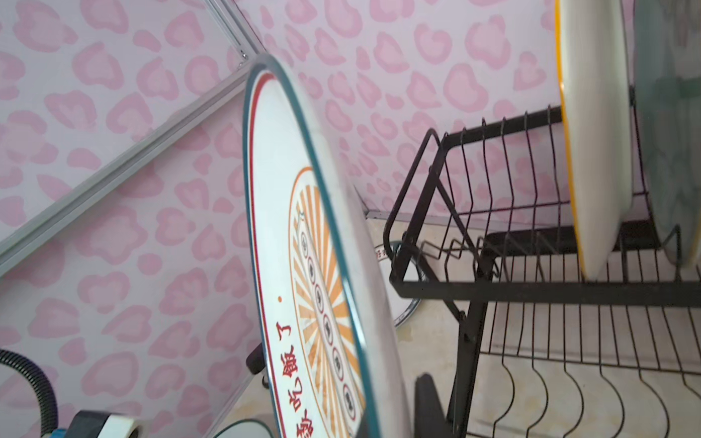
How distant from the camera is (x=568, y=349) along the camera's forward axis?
370 millimetres

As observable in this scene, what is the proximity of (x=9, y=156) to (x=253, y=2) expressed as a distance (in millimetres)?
412

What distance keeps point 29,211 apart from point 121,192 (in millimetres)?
105

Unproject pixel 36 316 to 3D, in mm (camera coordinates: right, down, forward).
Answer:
(-442, 128, 561)

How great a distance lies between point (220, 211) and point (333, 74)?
1.085 ft

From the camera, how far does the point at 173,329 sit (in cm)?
67.1

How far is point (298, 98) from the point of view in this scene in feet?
0.262

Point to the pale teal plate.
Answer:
[692, 84]

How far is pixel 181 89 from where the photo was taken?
640mm

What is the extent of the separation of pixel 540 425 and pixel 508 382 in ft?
0.172

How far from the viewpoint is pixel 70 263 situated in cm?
57.8

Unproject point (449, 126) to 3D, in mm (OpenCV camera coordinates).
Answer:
(166, -144, 537)

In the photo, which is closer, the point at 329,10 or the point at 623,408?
the point at 623,408

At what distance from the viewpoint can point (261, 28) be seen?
0.658m

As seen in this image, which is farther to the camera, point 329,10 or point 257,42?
point 257,42

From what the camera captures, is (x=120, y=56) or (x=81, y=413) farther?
(x=120, y=56)

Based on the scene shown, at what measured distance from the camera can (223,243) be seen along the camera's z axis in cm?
71.2

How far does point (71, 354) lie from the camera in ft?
1.932

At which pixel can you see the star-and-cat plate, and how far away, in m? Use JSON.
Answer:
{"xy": [594, 110], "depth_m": 0.128}
